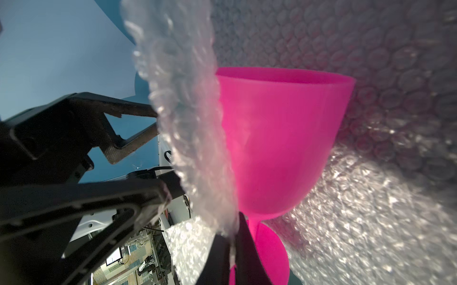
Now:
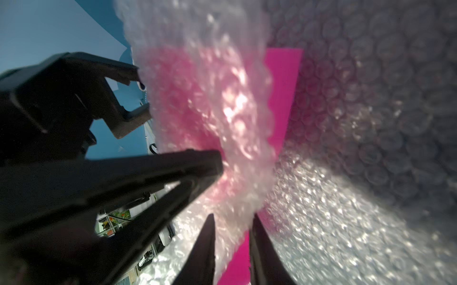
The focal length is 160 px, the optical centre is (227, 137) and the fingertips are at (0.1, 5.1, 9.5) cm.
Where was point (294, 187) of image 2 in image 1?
[335, 199]
